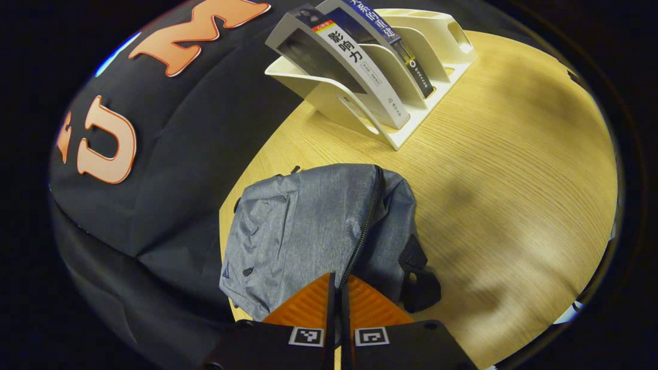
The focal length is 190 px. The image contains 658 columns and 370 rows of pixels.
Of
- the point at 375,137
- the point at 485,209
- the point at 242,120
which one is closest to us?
the point at 485,209

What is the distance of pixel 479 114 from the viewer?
0.19 metres

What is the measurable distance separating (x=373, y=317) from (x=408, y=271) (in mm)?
92

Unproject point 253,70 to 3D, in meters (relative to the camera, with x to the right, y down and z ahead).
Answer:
(-0.224, -0.390, 0.437)

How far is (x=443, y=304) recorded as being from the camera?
0.13 metres

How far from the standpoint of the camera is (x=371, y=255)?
0.16 meters

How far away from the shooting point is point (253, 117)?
1.791 ft

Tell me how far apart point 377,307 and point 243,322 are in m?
0.07

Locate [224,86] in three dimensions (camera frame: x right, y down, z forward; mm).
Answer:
(-302, -333, 423)

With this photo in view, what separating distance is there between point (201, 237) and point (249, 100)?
63.3 cm

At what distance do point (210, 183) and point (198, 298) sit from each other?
0.67 meters

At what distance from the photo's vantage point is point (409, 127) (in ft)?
0.85

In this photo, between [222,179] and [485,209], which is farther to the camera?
[222,179]

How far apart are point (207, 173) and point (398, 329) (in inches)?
27.23

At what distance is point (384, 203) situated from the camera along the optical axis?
0.599ft

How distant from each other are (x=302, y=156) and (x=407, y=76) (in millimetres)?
294

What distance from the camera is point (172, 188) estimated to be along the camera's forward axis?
50.3cm

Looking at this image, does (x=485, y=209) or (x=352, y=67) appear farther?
(x=352, y=67)

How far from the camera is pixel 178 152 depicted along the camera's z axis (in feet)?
1.50

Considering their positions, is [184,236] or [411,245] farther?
[184,236]

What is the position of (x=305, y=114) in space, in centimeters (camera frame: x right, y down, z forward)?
(-7.1, -23.9, 52.6)

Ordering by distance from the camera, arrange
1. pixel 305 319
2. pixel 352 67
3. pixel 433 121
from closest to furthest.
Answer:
pixel 305 319, pixel 352 67, pixel 433 121

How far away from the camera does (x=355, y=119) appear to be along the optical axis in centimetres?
26.5
